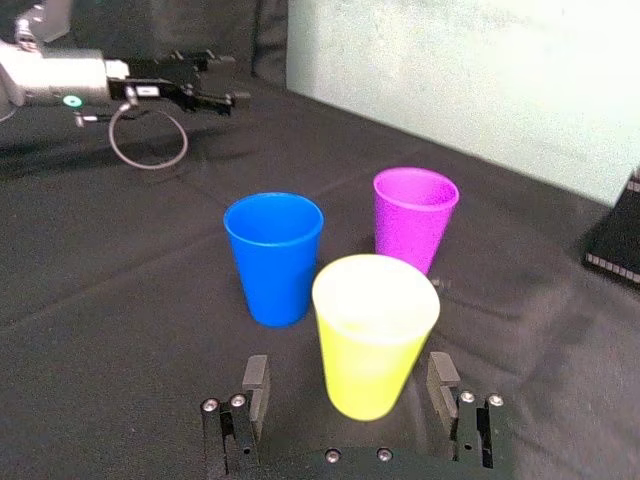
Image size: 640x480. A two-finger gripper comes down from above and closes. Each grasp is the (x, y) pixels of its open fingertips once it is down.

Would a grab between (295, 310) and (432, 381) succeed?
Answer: Yes

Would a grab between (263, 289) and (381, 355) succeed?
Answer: No

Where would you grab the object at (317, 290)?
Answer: [[293, 319], [448, 346]]

